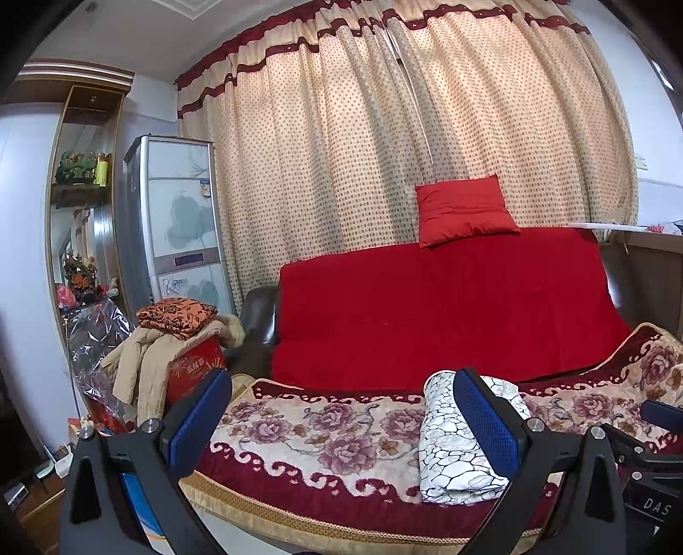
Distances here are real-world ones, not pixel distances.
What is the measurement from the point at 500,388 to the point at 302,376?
0.711 metres

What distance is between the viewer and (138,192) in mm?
1011

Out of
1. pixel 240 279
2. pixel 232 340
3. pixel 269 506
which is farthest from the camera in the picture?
pixel 240 279

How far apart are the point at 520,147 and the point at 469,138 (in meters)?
0.277

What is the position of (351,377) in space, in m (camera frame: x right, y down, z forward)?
(0.031, 0.309, 0.885)

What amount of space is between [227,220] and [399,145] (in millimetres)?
1117

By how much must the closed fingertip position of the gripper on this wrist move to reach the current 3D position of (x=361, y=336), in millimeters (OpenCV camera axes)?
(68, 141, 835)

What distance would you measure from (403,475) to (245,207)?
4.975 feet

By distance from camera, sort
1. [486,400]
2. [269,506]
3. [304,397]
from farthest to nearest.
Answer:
[304,397], [269,506], [486,400]

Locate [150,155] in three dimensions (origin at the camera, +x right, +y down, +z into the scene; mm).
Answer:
(-1072, -743, 1020)

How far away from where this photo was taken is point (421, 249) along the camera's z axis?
0.970 metres

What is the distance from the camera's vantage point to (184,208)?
126.1 centimetres

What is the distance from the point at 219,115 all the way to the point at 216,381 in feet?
6.493

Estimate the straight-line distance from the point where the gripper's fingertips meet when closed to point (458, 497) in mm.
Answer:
415

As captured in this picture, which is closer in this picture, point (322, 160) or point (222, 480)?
point (222, 480)

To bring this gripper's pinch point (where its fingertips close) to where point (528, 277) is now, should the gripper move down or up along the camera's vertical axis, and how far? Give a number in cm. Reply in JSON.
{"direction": "up", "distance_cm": 7.7}

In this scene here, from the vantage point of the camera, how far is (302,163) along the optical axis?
1.290 metres

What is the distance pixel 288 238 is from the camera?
4.643 ft

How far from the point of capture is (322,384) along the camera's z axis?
3.002 ft

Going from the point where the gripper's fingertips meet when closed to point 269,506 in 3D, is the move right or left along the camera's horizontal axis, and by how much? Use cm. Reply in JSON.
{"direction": "left", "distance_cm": 15.9}

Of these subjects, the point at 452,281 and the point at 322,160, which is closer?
the point at 452,281

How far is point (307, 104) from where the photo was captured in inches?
47.55

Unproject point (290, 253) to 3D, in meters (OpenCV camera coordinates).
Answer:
(-0.290, -0.197, 1.431)

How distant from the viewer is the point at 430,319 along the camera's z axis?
2.899ft

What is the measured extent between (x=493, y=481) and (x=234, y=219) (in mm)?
1688

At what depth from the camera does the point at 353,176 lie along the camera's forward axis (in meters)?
1.225
